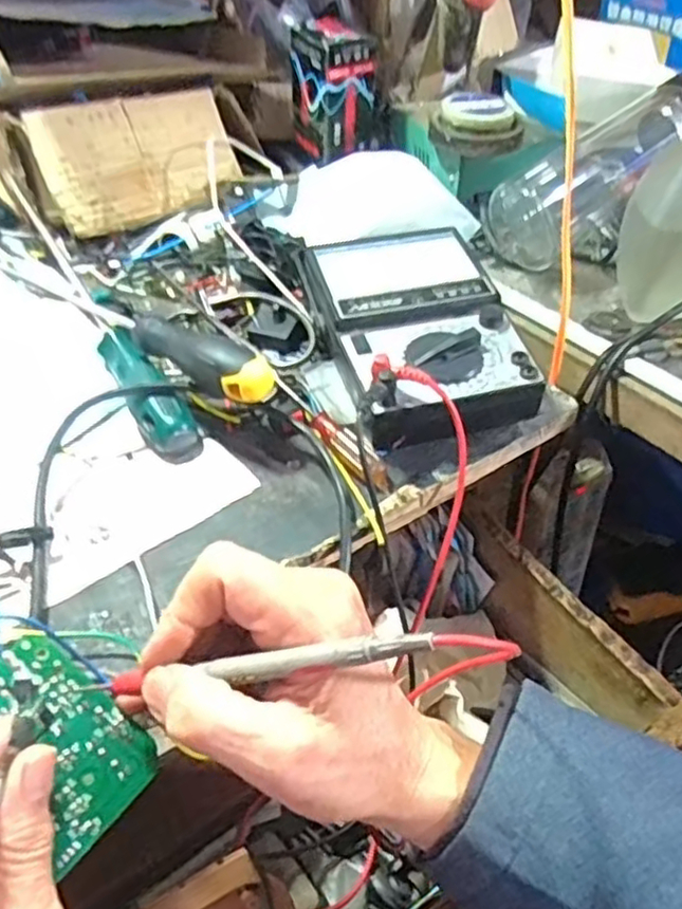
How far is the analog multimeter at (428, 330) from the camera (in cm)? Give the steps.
Edges: (400, 233), (476, 433)
Real size ≈ 13.7 cm
Apparent size = √((476 − 400)² + (433 − 233)²) = 214 px
Focal length ≈ 730 px
Depth = focal length × real size / apparent size = 730 × 13.7 / 214 = 46.7 cm
